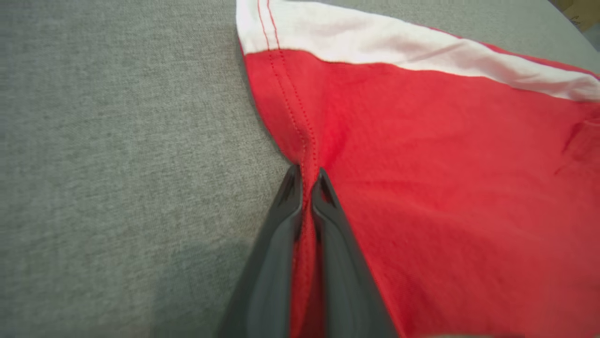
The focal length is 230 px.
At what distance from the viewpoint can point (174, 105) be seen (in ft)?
0.307

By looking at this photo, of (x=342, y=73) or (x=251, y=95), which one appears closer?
(x=251, y=95)

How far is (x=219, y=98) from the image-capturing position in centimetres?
10.0

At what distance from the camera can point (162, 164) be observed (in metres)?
0.084

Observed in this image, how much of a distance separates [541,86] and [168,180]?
0.261 m

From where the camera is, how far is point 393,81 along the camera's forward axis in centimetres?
13.3

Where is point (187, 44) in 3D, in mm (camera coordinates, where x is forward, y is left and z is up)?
(106, 53, 56)

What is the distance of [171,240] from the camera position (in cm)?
7.7

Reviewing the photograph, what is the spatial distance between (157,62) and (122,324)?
3.94 inches

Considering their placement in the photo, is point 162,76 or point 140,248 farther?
point 162,76

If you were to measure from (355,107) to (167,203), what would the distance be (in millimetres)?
97

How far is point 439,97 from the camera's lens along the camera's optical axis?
0.140 m

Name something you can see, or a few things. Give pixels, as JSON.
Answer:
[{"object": "red hem", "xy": [306, 159]}]

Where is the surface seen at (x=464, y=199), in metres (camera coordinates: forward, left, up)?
(0.114, -0.084, -0.019)

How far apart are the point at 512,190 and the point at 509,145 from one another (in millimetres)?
33

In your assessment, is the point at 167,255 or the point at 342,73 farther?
the point at 342,73

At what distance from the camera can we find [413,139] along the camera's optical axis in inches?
4.75

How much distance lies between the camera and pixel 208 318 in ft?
0.238
